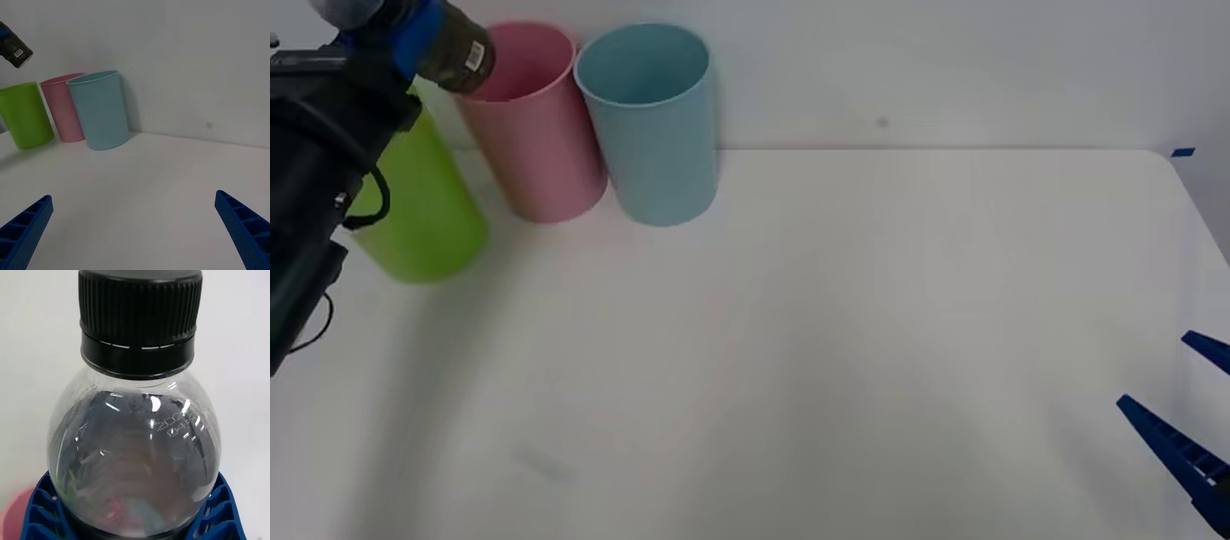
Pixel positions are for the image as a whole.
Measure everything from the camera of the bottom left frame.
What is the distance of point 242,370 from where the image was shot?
0.410 m

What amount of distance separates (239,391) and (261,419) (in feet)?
0.296

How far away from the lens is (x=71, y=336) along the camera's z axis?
1.026ft

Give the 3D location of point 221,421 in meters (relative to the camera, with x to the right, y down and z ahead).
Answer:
(0.168, 0.032, 0.431)

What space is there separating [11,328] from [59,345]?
2.56 inches

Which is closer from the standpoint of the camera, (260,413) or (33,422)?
(33,422)

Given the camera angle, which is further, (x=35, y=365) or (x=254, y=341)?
(x=254, y=341)

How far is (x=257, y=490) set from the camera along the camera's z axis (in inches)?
20.40

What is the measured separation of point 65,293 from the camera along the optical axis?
29.5 centimetres

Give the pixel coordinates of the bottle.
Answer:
(135,444)

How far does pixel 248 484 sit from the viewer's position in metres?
0.504

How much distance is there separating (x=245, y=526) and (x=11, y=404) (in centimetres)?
57.2

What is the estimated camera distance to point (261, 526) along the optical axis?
55.9 centimetres

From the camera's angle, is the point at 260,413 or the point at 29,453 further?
the point at 260,413

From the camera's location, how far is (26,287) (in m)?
0.281

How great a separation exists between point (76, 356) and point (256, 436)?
395 mm

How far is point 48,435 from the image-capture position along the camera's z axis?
1.079 feet

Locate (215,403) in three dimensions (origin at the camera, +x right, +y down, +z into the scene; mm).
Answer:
(151, -4, 414)
